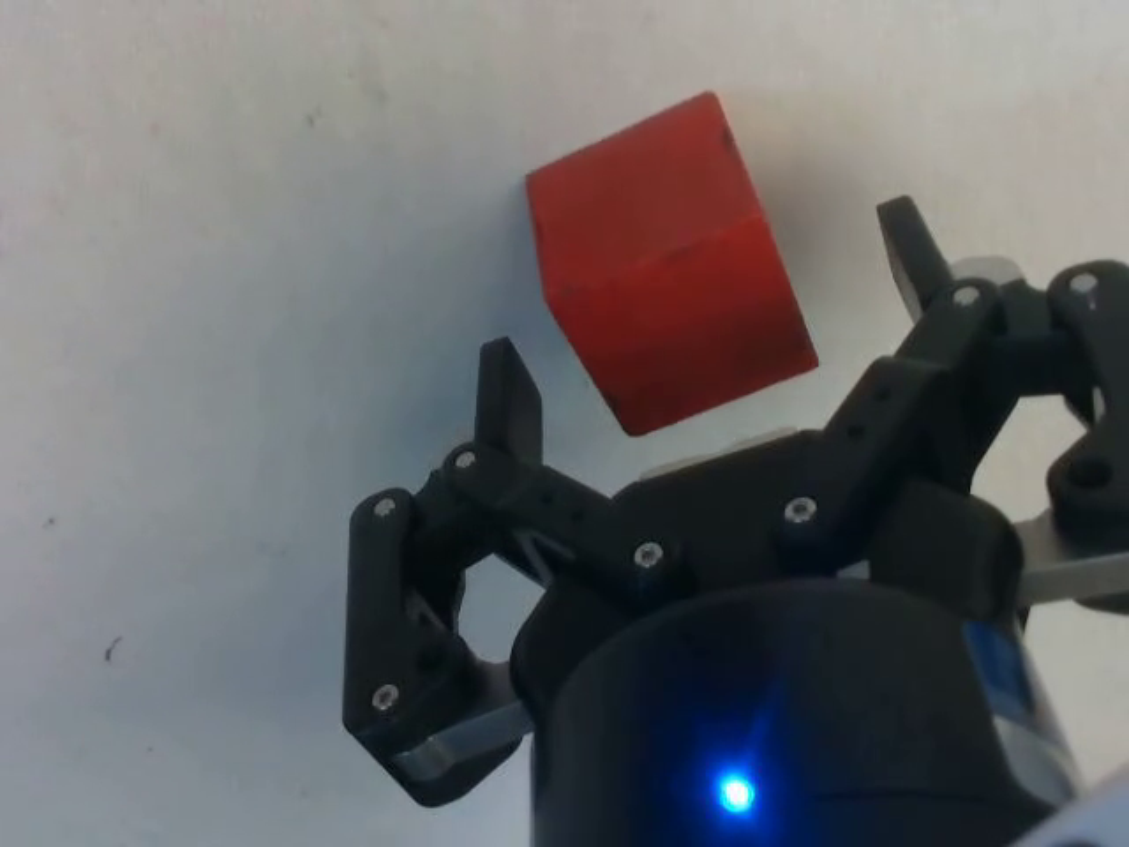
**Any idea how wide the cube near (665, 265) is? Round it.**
about 5 cm

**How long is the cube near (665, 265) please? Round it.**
about 7 cm

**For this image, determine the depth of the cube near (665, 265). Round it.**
about 22 cm

